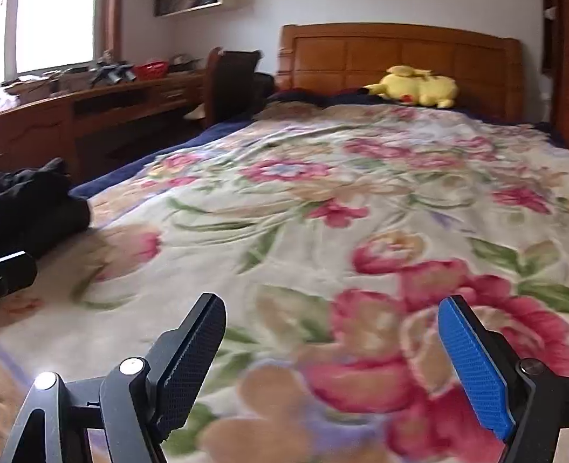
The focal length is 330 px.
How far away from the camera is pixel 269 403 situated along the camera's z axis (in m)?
0.163

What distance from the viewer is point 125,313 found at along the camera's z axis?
22.9 cm

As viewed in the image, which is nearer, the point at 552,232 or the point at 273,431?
the point at 273,431

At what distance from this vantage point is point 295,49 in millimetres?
1618

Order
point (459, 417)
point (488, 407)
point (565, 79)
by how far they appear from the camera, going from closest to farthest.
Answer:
point (488, 407) → point (459, 417) → point (565, 79)

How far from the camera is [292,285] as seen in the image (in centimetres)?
26.1

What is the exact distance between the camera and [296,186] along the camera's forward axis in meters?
0.470

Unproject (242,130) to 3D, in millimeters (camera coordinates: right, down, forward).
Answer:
(-126, -291, 953)

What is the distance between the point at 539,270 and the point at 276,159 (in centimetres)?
48.9

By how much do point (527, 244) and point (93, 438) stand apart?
38.4 centimetres

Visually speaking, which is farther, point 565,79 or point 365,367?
point 565,79

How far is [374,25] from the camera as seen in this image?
1477 mm

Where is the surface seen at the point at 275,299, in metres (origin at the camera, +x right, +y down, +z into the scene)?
(-0.007, 0.050, 0.246)

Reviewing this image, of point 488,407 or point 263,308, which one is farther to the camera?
point 263,308

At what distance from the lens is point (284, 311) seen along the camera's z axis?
234mm

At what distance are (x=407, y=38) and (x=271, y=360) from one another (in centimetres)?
178.1

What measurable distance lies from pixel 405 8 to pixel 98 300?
189.8 centimetres

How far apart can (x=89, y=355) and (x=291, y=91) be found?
1.462 m

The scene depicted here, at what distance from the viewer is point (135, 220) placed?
1.239 ft

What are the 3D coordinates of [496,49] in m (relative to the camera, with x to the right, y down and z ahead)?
(1.100, -0.977, 1.340)

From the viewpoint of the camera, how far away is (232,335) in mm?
213

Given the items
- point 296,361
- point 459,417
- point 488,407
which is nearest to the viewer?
point 488,407

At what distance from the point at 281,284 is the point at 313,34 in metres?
1.702
